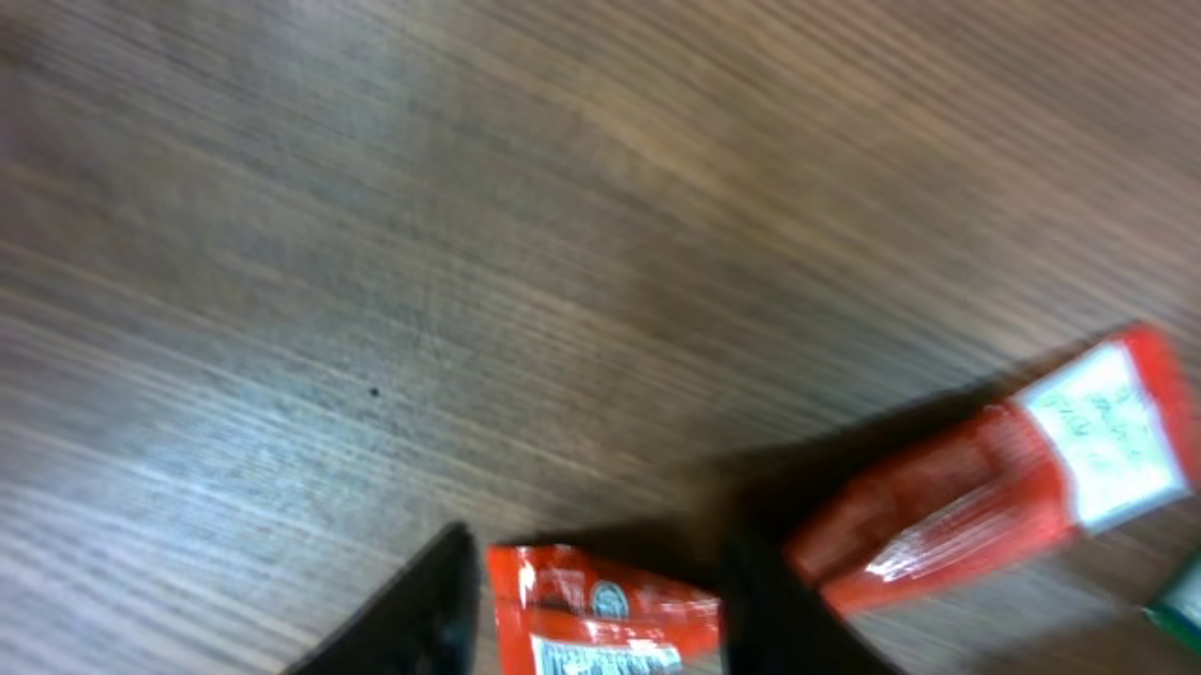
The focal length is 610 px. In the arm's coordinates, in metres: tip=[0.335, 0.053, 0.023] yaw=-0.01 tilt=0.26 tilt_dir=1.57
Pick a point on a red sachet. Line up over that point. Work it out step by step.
Red sachet: at (1070, 458)
Where the gripper would land: (597, 466)
Error right in the image ~ 0.093 m
Error up in the image ~ 0.007 m
Image right, in the arm's axes = (cos(yaw), sin(yaw)) = (cos(-0.01), sin(-0.01)) = (1.000, -0.010)
Image up, in the arm's axes = (-sin(yaw), cos(yaw)) = (0.010, 1.000)
Move = error right * image right + error up * image up = 0.093 * (1.000, -0.010) + 0.007 * (0.010, 1.000) = (0.093, 0.006) m
Target = tip + move = (0.335, 0.053) + (0.093, 0.006) = (0.428, 0.059) m
Distance to move = sqrt(0.093**2 + 0.006**2) = 0.093 m
Already lined up (within 0.02 m)? 0.093 >= 0.02, so no
